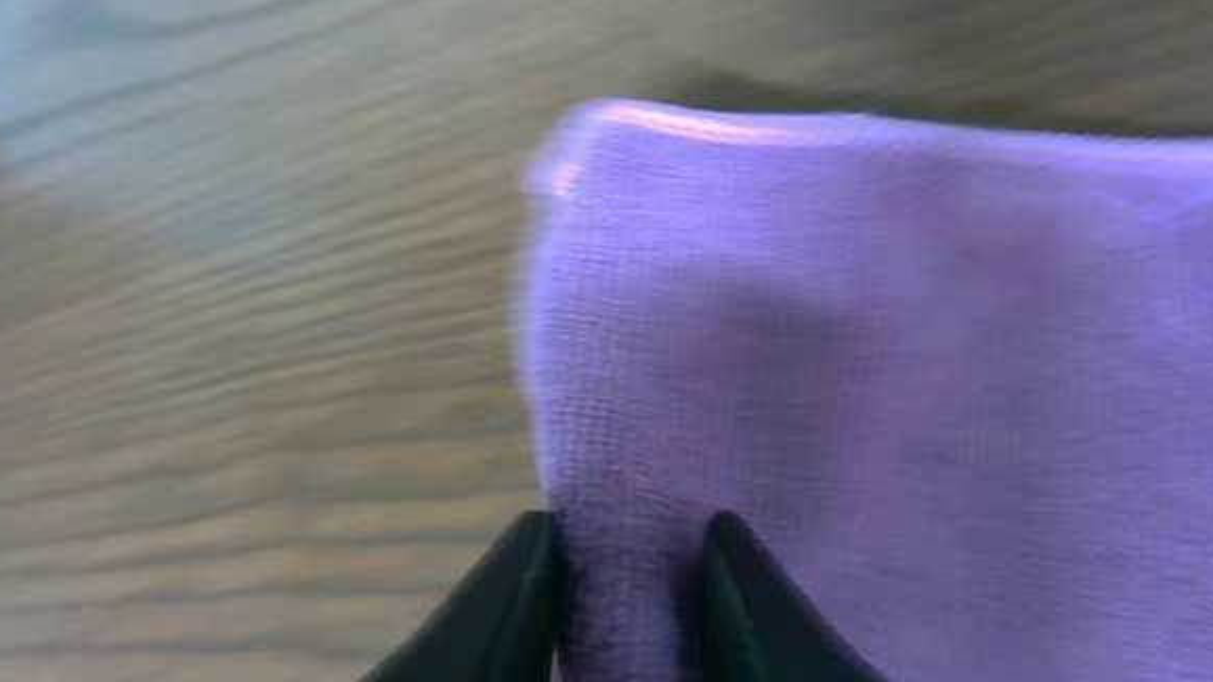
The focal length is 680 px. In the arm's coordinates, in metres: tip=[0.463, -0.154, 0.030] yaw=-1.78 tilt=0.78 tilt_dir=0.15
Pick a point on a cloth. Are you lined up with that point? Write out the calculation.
Cloth: at (909, 336)
Spot straight below the gripper: (618, 546)
Offset right in the picture ≈ 0.043 m
Offset up in the picture ≈ 0.034 m
Picture right, in the arm's axes = (cos(yaw), sin(yaw)) = (cos(-1.78), sin(-1.78)) = (-0.208, -0.978)
Picture up, in the arm's axes = (-sin(yaw), cos(yaw)) = (0.978, -0.208)
Move = offset right * picture right + offset up * picture up = 0.043 * (-0.208, -0.978) + 0.034 * (0.978, -0.208) = (0.024, -0.049) m
New position = tip + move = (0.463, -0.154) + (0.024, -0.049) = (0.487, -0.203) m
Distance to move = sqrt(0.024^2 + (-0.049)^2) = 0.055 m
Lined up (within 0.02 m)? 0.055 >= 0.02, so no
